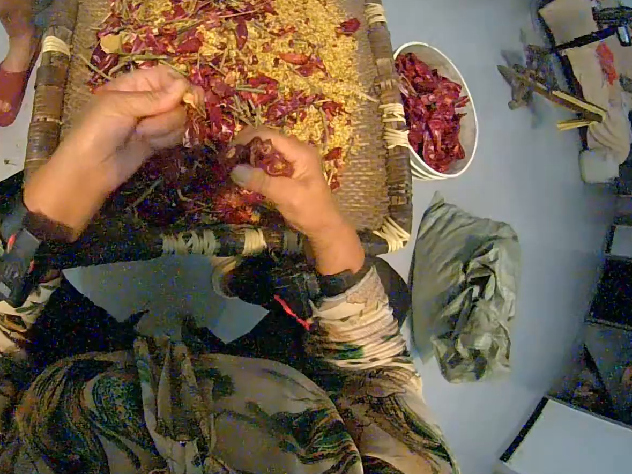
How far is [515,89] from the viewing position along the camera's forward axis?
4.684 ft

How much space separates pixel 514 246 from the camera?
979 mm

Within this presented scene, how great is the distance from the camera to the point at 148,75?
0.717 feet

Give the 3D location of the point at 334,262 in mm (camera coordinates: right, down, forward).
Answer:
(19, 25, 329)

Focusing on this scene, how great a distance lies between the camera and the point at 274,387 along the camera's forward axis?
0.252 meters

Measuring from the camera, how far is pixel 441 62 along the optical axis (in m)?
0.676

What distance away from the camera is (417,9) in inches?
46.61

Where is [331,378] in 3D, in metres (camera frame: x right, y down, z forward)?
(0.022, 0.157, 0.345)

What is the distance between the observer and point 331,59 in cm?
54.6

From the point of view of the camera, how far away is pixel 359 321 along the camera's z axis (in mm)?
348

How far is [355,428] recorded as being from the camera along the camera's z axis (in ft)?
0.802

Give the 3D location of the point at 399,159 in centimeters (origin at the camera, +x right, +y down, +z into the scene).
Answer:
(14.5, -12.8, 54.0)
